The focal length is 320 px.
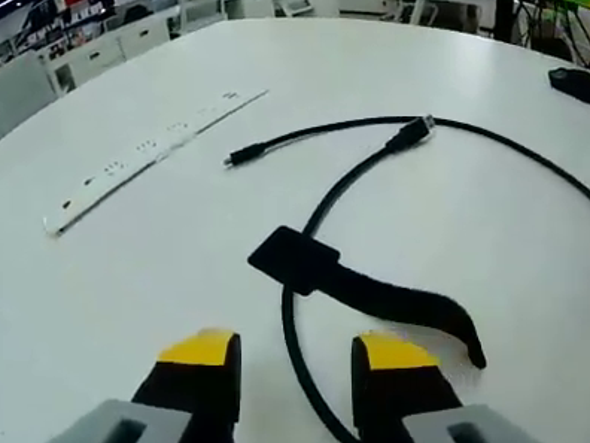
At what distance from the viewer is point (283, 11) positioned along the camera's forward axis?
103.03 inches

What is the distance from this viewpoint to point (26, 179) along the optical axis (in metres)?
0.311

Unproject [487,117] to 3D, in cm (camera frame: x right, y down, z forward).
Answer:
(19.7, -10.0, 26.3)

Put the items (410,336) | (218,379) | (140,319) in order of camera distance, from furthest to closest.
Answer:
1. (140,319)
2. (410,336)
3. (218,379)

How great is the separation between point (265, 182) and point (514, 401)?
0.711 ft

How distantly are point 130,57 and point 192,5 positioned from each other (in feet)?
2.187

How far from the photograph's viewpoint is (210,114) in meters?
0.335

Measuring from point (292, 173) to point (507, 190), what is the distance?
166 millimetres

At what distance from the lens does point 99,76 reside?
0.643 m

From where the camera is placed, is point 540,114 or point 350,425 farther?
point 540,114

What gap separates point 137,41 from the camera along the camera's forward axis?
173.4cm

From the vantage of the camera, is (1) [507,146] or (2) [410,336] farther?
(1) [507,146]

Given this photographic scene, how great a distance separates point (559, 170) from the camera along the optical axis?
190 millimetres

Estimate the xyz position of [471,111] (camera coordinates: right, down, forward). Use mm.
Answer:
(184, -109, 274)

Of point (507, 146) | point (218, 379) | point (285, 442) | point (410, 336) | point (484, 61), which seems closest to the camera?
point (218, 379)

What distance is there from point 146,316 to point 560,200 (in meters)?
0.296

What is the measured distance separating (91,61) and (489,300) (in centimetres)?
228.6

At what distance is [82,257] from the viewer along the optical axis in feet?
0.665

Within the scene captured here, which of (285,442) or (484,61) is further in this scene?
(484,61)

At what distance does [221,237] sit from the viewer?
0.663 feet

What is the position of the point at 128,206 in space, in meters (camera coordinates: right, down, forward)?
(-0.139, -0.009, 0.238)

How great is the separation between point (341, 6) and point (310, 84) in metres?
4.628

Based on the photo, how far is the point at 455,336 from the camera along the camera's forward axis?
0.123 metres
